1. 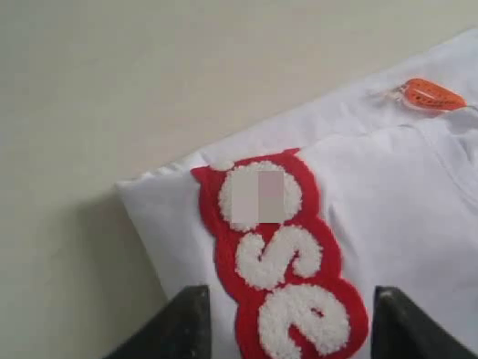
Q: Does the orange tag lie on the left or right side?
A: right
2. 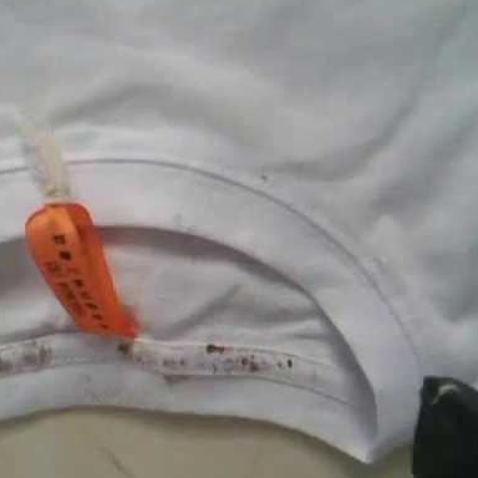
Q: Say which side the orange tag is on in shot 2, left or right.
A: left
